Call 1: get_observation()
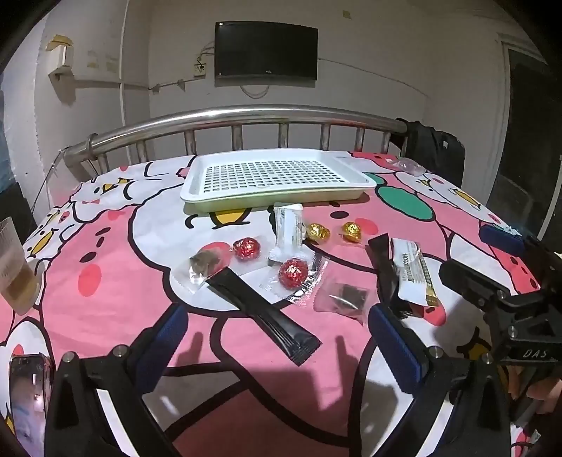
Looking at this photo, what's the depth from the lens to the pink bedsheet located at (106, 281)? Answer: 0.18 m
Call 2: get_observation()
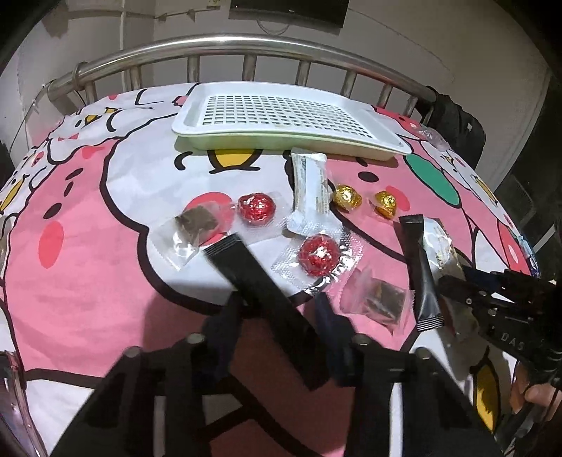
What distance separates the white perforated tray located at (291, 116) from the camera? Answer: 0.29 m
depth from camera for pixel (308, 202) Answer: 0.18 m
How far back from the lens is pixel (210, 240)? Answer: 0.15 m
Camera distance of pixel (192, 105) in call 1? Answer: 1.25 m
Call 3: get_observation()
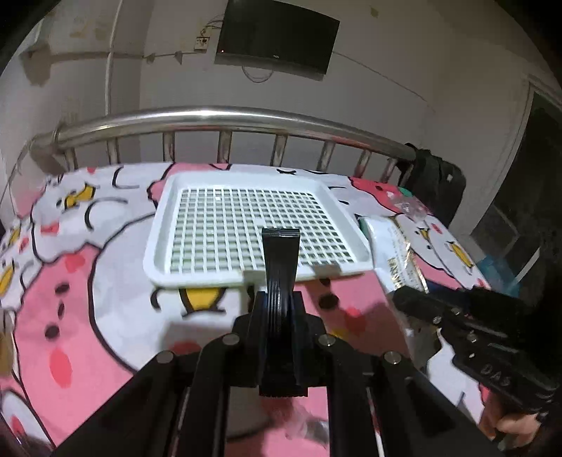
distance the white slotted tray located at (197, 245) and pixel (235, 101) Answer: 1.37 m
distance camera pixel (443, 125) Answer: 1.52 m
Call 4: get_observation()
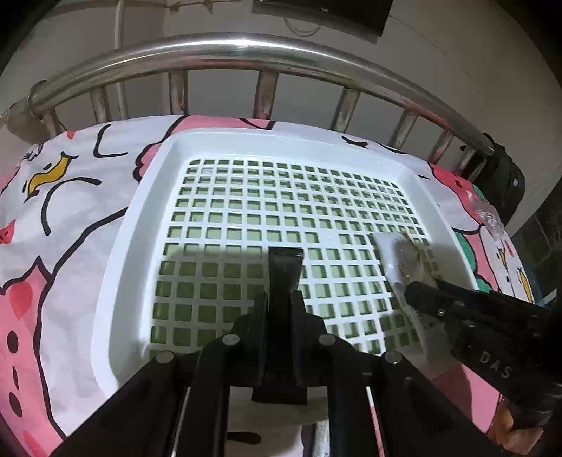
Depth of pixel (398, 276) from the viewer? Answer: 0.16 m
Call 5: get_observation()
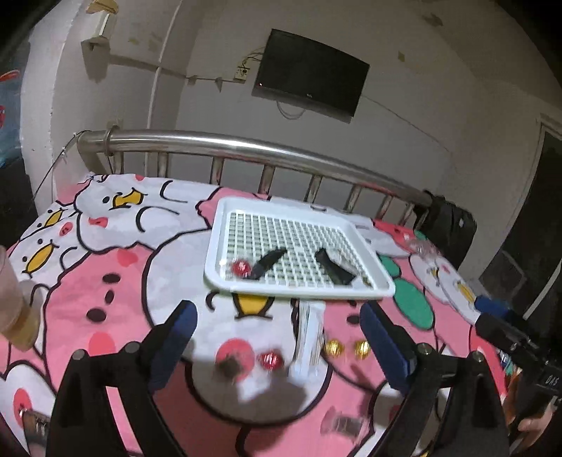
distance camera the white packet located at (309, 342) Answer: 0.25 m
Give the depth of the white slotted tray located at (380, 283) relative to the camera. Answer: 0.37 m
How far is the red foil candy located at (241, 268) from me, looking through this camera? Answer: 0.30 m
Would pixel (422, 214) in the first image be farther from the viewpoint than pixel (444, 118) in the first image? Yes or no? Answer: no
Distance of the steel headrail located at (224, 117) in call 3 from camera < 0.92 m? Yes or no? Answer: yes
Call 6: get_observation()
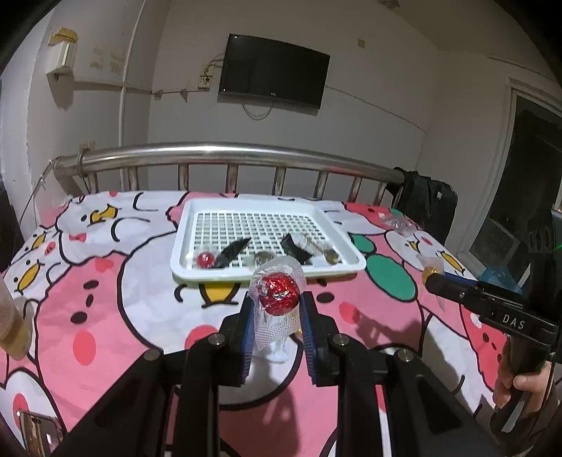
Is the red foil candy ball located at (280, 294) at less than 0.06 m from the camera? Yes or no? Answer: no
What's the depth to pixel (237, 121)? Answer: 1.38 m
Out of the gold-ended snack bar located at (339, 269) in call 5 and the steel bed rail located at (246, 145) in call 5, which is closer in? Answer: the gold-ended snack bar
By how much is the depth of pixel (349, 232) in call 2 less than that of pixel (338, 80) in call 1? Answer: 1.19 m
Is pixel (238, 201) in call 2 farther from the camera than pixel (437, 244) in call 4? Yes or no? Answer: no
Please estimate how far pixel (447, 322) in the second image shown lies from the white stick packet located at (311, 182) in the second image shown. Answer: 0.18 m
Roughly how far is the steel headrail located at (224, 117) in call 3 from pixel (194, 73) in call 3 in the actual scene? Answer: 1.10 m
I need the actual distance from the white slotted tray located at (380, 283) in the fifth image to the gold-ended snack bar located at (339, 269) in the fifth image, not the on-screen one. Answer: 0.10 m
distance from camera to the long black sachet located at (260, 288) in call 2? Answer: 0.13 m
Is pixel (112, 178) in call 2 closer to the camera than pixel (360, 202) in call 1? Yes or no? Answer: yes
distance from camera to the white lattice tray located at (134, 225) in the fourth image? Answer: 0.12 m
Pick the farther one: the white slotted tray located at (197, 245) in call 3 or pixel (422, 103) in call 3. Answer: pixel (422, 103) in call 3
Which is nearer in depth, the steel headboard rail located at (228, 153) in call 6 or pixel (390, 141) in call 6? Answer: the steel headboard rail located at (228, 153) in call 6
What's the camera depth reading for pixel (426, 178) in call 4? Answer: 0.31 m
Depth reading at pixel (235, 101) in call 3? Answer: 1.23 m
